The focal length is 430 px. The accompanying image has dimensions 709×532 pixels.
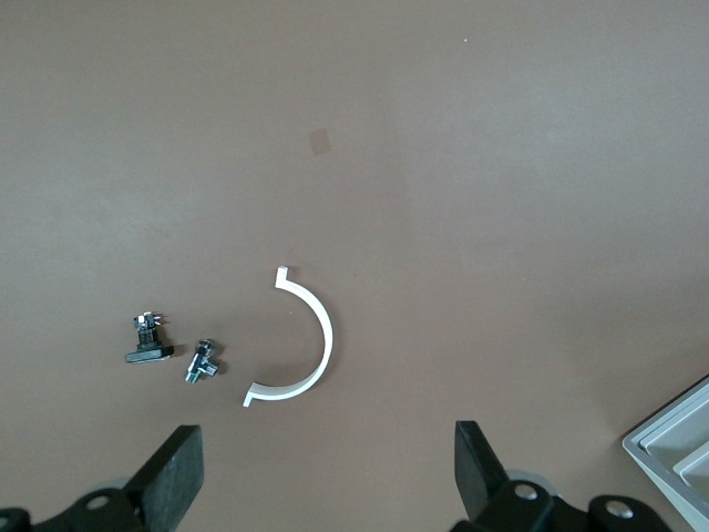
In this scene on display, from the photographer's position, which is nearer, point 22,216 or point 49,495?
point 22,216

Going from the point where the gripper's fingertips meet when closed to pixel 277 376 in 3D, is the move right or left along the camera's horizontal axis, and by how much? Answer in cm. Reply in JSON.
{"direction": "left", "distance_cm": 9.9}

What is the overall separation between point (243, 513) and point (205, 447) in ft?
0.37

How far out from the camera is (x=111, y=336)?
0.59 meters

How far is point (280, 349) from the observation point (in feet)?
1.90

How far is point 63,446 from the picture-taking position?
23.98 inches

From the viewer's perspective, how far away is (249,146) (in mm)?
546

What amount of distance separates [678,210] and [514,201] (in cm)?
20.4

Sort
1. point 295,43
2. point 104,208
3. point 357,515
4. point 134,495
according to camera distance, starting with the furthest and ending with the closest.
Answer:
point 357,515
point 104,208
point 295,43
point 134,495

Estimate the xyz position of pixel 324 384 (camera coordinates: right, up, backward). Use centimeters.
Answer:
(-4.6, -15.3, -58.1)

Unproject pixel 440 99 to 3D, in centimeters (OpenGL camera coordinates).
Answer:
(10.2, 21.2, -52.9)

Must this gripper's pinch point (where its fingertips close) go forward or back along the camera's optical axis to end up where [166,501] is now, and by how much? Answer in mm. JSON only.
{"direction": "back", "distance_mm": 41}

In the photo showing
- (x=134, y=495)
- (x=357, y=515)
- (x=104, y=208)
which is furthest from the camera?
(x=357, y=515)

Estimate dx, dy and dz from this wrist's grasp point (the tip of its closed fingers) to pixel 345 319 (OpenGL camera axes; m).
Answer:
(-0.007, -0.002, -0.405)

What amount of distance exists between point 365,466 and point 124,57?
0.62 metres

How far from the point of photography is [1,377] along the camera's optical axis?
60.0cm

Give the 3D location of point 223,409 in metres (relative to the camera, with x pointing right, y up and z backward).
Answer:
(-0.187, -0.192, -0.592)

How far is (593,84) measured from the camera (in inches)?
20.43

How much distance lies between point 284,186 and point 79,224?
11.09 inches

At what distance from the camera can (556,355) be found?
563 millimetres

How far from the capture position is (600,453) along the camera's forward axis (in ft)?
1.89

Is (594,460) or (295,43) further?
(594,460)

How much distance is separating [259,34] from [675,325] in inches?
25.38

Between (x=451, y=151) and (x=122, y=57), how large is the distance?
43.3 centimetres

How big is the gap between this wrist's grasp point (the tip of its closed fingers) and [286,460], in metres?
0.49

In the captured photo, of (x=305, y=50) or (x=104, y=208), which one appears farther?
(x=104, y=208)

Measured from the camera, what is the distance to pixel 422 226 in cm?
54.9
